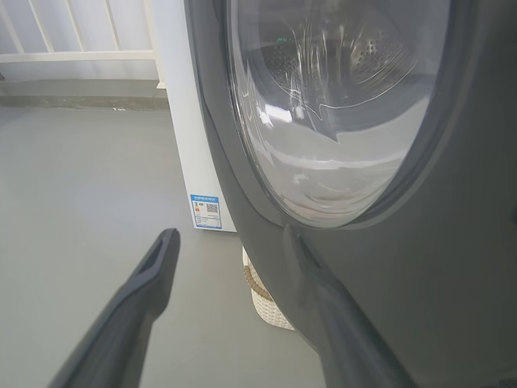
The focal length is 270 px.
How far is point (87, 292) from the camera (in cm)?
56.3
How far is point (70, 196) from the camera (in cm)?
81.8
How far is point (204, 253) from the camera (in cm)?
63.3
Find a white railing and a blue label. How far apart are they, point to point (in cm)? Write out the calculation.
White railing: pixel (56, 53), depth ≈ 124.8 cm
Blue label: pixel (207, 212), depth ≈ 62.0 cm
Offset across the image ≈ 106.4 cm
Depth offset = 124.8 - 62.0 = 62.8 cm
Distance = sqrt(offset across the image^2 + depth offset^2) = sqrt(106.4^2 + 62.8^2) = 123.6 cm
